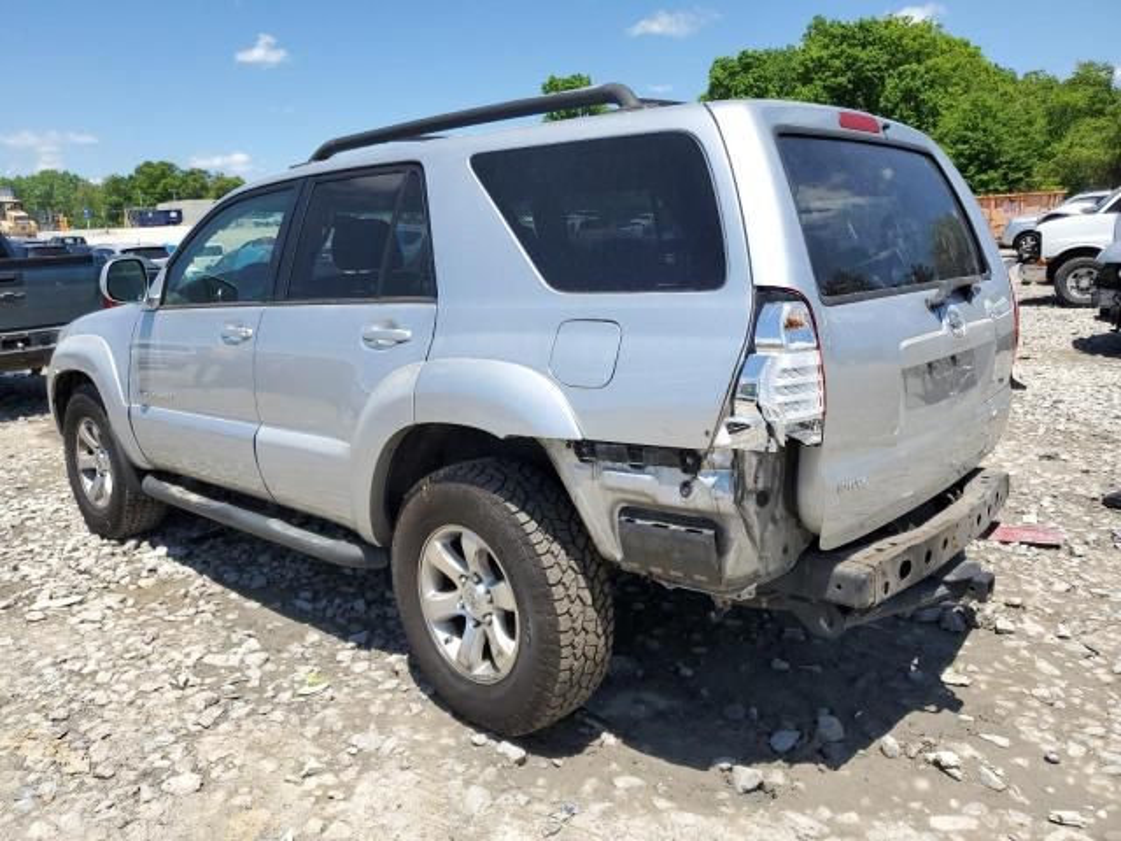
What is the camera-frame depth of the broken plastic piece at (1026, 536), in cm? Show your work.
Edge pixels: (990, 533), (1064, 540)
Real span parallel to the image plane ~ 38.2 cm
Span in the image = sqrt((1064 - 990)**2 + (540 - 533)**2) = 74 px
Focal length ~ 930 px
Depth = focal length * real span / span in the image = 930 * 38.2 / 74 = 480.1 cm
